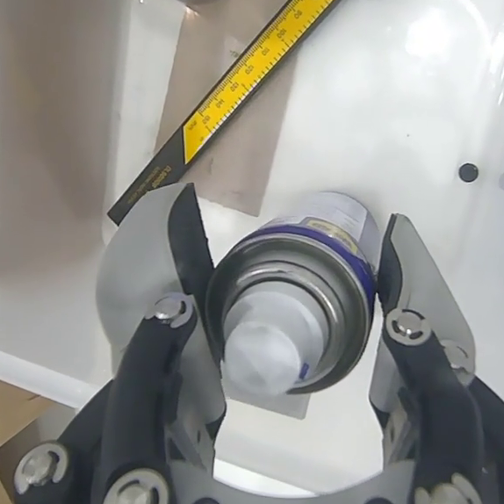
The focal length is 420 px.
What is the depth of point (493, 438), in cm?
7.7
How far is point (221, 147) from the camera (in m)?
0.198
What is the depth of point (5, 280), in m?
0.161
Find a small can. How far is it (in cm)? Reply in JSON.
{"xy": [290, 298], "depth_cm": 10.1}
